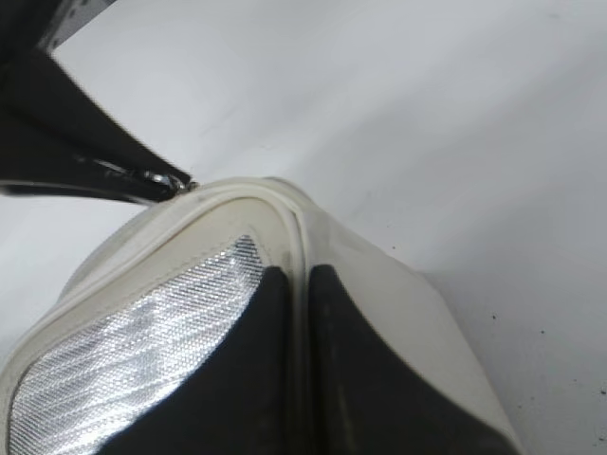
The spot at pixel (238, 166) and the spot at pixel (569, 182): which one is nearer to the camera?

the spot at pixel (569, 182)

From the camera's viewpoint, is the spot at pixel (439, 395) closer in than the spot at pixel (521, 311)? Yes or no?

yes

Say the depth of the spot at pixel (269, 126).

11.7 inches

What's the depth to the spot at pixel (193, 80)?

14.1 inches

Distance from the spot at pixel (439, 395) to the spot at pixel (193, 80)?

13.1 inches

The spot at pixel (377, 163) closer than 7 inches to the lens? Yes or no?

no

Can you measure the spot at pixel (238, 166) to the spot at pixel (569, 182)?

7.3 inches

